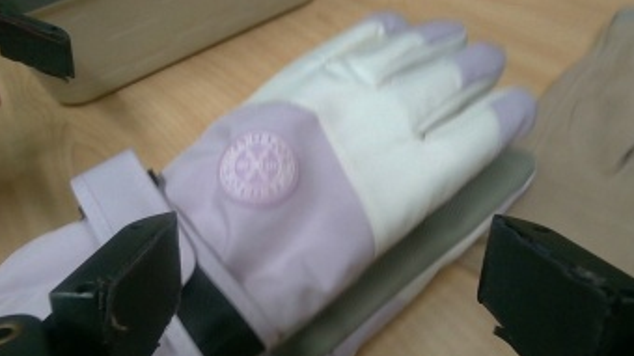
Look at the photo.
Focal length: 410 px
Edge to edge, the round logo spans 1 inch.
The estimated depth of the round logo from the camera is 6 inches.
